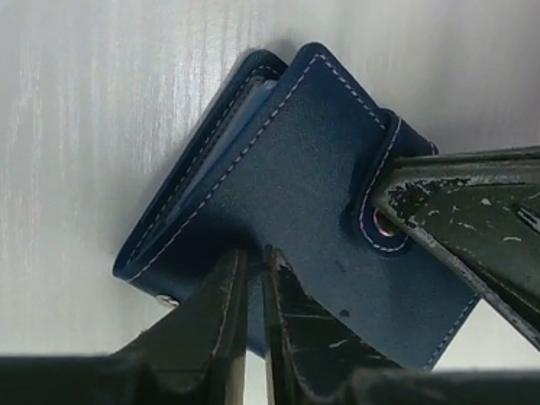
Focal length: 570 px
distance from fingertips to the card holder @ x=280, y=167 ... 0.03m
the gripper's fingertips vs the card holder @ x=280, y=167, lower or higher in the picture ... lower
